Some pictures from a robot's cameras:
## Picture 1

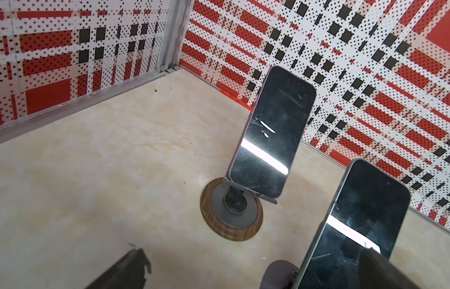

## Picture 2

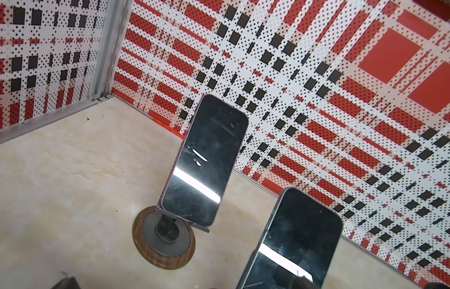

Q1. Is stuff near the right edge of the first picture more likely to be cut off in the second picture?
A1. no

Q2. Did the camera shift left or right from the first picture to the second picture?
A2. right

